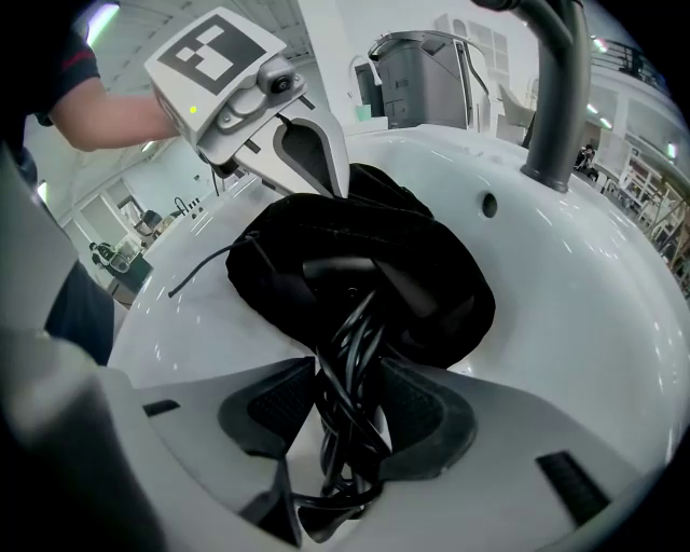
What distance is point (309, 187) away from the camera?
0.126 metres

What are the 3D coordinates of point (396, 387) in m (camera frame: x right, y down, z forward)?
(0.026, 0.058, 0.076)

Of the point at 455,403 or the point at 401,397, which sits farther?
the point at 401,397

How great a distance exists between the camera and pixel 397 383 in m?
0.076

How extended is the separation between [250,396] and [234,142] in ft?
0.507

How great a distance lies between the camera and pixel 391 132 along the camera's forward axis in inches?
11.02

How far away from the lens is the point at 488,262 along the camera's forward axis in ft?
0.354

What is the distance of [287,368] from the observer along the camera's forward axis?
7.3cm

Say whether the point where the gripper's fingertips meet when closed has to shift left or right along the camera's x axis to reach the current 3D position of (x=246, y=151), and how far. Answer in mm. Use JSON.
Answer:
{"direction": "left", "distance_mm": 68}

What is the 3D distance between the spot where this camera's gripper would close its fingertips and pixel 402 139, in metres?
0.324

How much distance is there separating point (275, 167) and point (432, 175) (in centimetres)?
17.4

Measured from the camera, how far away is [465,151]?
0.127 meters

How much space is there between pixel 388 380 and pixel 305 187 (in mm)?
153

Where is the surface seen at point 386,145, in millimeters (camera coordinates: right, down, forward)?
(70, -243, 242)

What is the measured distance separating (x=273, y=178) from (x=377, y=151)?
0.790ft

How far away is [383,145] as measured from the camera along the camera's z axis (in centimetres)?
24.6

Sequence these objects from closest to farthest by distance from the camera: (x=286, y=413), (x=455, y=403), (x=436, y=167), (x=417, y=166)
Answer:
(x=455, y=403) → (x=286, y=413) → (x=436, y=167) → (x=417, y=166)

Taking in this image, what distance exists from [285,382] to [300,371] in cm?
1.4

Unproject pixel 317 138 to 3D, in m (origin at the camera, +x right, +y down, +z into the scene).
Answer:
(-0.026, -0.122, 0.114)

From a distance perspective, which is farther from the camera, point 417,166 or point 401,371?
point 417,166

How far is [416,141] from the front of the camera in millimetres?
189

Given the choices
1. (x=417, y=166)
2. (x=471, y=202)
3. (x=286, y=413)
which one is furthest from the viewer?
(x=417, y=166)

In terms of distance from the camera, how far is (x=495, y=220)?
0.097 m

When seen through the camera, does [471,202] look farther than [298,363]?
Yes

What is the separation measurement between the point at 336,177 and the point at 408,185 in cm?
14.6

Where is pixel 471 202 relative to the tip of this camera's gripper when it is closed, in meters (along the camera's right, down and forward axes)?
(0.118, -0.122, 0.011)

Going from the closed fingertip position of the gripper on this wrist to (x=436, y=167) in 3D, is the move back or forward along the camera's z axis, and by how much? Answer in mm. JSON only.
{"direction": "forward", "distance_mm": 51}
